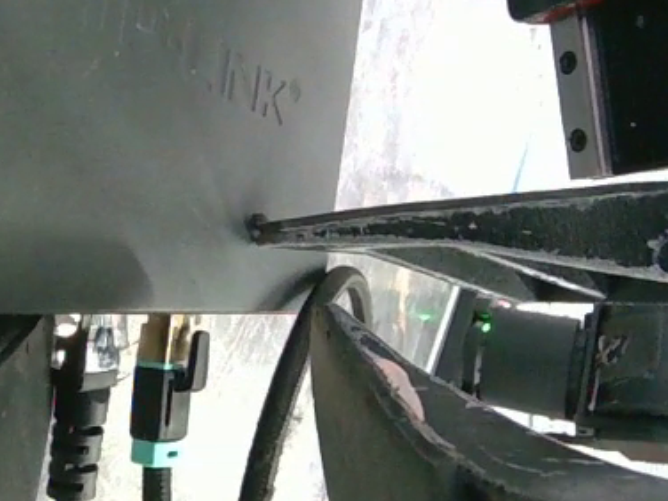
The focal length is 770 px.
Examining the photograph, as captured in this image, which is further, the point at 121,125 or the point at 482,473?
the point at 121,125

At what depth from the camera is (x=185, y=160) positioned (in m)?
0.141

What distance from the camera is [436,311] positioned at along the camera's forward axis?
450mm

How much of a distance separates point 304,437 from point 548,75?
541 mm

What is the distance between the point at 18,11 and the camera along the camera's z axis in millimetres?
98

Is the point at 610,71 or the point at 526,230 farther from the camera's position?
the point at 610,71

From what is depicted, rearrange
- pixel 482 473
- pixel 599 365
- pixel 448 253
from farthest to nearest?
pixel 599 365 → pixel 448 253 → pixel 482 473

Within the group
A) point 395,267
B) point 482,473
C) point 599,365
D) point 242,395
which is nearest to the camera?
point 482,473

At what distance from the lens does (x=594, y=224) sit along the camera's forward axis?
151mm

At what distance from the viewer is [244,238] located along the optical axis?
0.546 feet

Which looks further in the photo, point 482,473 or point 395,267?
point 395,267

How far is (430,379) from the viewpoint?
108 mm

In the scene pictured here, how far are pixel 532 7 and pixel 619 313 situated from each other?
30.2 cm

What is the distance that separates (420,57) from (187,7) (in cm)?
24.8

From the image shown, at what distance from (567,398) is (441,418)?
0.396 meters

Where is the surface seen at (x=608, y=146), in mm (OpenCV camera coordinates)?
(66, -26, 203)

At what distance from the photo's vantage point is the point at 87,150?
115 mm

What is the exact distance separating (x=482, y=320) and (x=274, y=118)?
0.342 metres

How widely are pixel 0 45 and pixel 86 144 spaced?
0.023 meters

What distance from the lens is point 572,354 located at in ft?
1.541

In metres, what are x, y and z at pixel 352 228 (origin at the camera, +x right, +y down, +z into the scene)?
(0.003, -0.005, 0.160)

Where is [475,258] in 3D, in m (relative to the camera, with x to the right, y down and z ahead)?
(0.032, 0.002, 0.193)

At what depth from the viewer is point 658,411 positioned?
0.433 metres
